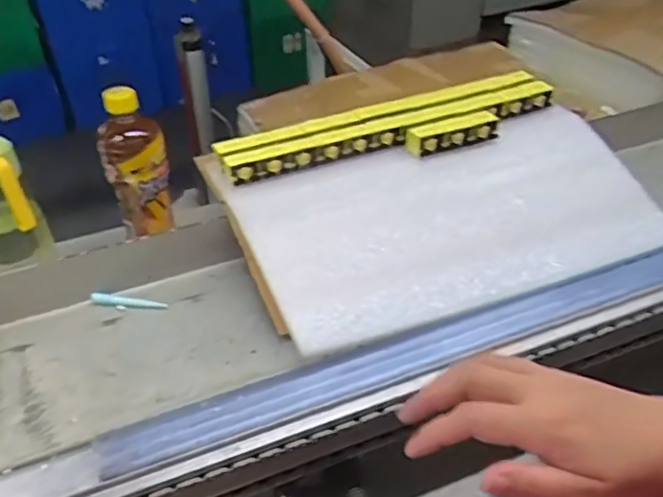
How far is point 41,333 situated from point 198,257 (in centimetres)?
14.7

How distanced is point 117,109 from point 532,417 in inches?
20.43

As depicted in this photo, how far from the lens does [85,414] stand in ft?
1.40

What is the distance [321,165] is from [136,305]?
21.5 centimetres

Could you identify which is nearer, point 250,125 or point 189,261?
point 189,261

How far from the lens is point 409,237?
1.773 feet

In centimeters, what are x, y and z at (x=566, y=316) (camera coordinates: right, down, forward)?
(18.5, 5.4, 50.0)

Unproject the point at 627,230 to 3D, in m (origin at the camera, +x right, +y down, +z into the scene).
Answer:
(0.263, -0.015, 0.571)

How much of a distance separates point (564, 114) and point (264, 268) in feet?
1.25

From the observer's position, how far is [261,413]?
1.399 ft

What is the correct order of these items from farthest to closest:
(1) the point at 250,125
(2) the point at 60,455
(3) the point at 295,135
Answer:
(1) the point at 250,125 > (3) the point at 295,135 > (2) the point at 60,455

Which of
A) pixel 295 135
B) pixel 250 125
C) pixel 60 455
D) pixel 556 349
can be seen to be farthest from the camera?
pixel 250 125

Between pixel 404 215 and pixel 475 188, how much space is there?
3.03 inches

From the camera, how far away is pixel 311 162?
1.963ft

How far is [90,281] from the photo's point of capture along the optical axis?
0.52 metres

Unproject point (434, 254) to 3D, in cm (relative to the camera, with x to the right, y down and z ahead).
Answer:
(8.6, 0.6, 53.1)

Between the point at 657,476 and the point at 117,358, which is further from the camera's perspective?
the point at 117,358

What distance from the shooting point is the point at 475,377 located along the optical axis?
1.186ft

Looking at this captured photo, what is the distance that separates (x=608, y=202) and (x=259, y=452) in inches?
15.60

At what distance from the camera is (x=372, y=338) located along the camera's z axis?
0.47 metres

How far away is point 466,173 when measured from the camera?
0.59 m

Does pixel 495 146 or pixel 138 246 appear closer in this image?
pixel 138 246

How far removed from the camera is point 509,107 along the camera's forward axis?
0.66 m
